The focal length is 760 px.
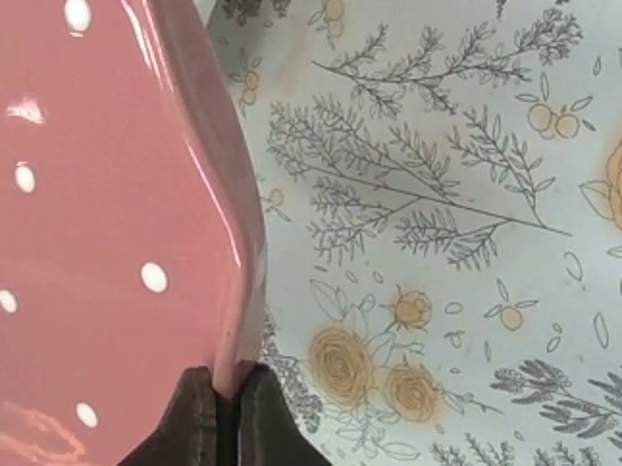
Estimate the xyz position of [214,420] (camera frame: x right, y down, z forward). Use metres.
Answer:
(-0.014, 0.028, 0.110)

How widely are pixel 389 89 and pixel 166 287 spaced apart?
7.89 inches

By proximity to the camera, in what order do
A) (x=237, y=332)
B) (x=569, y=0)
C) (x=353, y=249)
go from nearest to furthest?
(x=237, y=332), (x=569, y=0), (x=353, y=249)

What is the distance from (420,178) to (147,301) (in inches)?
7.51

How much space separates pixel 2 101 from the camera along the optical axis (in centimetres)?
14.9

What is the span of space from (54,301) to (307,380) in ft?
0.78

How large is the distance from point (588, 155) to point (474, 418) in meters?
0.12

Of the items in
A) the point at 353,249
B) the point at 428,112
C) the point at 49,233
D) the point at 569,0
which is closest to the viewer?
the point at 49,233

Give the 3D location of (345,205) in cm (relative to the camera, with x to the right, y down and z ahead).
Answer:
(1.5, -1.2, 34.9)

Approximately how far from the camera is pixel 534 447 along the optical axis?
0.30m

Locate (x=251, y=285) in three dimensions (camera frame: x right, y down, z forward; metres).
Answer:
(-0.011, 0.009, 0.131)

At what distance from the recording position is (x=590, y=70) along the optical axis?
0.873 feet

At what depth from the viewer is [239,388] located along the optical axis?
12.8cm

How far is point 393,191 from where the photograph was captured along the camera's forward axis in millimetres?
329

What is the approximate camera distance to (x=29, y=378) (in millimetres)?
177

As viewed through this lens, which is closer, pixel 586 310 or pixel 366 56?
pixel 586 310

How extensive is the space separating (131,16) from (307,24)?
230 mm

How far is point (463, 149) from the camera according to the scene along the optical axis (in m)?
0.30

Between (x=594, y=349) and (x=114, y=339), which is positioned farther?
(x=594, y=349)

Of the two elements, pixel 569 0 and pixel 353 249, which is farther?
pixel 353 249

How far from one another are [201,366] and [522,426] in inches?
7.95

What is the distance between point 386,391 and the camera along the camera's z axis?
13.84 inches

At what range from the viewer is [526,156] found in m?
0.29
